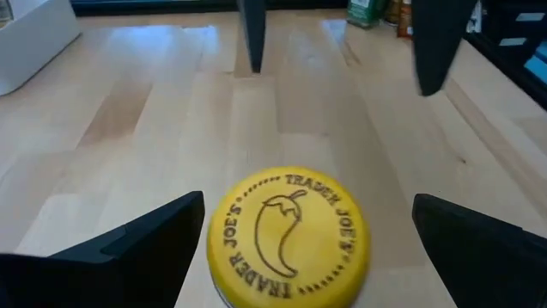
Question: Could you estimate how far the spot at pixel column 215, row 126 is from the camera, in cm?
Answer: Maybe 27.3 cm.

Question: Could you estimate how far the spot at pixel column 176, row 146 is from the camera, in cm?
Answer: Maybe 25.6 cm.

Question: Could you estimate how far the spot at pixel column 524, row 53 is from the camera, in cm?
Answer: Maybe 53.8 cm.

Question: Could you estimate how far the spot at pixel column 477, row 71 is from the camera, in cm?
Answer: Maybe 33.5 cm.

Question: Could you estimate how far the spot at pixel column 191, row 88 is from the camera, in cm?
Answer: Maybe 31.8 cm.

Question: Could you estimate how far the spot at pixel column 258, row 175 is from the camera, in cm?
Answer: Maybe 9.2 cm.

